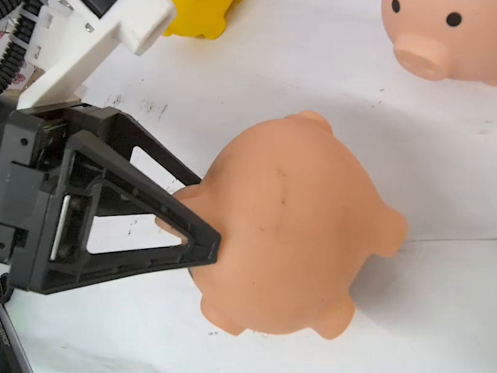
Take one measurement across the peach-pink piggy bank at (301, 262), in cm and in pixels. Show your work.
Real size ≈ 11.1 cm
Edge pixels: (217, 157), (349, 323)
Apparent size = √((349 - 217)² + (323 - 157)²) = 212 px
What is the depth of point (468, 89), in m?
0.278
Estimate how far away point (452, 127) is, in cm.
27.3
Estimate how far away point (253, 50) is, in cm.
41.6
